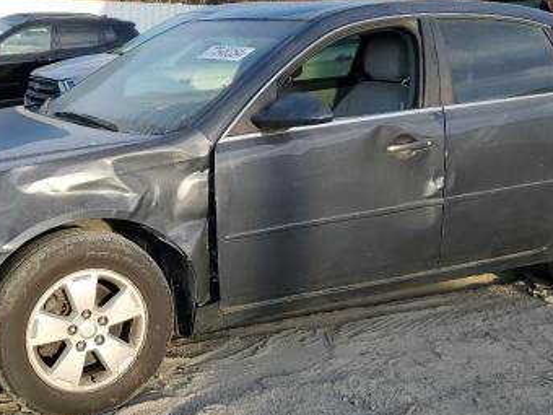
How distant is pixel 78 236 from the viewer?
3.29m

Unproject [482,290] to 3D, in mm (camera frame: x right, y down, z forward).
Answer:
(1172, 475, 5062)

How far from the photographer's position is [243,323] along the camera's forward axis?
3.78 metres

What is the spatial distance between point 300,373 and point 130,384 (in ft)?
2.62

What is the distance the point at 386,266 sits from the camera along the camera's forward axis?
407cm

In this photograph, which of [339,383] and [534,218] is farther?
[534,218]

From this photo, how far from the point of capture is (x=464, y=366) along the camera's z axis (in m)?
3.99

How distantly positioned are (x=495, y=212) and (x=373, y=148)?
80 cm

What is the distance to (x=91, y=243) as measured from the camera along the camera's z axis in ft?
10.8

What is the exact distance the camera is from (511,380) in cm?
387

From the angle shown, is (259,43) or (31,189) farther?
(259,43)

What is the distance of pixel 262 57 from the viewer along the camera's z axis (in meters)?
3.87

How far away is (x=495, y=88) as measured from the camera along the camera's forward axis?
14.5ft

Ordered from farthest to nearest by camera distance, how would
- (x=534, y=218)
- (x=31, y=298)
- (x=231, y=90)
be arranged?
(x=534, y=218), (x=231, y=90), (x=31, y=298)

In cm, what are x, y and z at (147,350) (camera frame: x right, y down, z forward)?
(-52, 57, 345)

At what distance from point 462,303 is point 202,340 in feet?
4.95

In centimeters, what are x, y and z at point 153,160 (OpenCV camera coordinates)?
(-49, -19, 347)

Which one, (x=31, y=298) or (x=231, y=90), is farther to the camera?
(x=231, y=90)

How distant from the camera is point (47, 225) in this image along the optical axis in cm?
324

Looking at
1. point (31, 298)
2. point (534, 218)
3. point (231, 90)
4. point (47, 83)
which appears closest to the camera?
point (31, 298)

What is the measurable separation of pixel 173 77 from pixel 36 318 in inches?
58.9

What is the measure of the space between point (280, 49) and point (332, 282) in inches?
41.9

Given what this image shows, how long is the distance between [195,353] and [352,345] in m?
0.75
